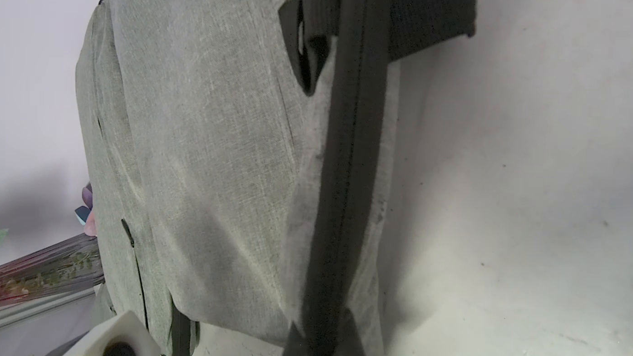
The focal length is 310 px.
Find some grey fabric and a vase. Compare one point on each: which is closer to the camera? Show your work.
Grey fabric: pixel (223, 134), depth: about 14.7 cm
Vase: pixel (60, 270), depth: about 58.7 cm
Compare the depths: 14.7 < 58.7
Closer: grey fabric
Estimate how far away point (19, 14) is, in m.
0.435
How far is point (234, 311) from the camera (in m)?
0.188
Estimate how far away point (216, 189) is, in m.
0.163
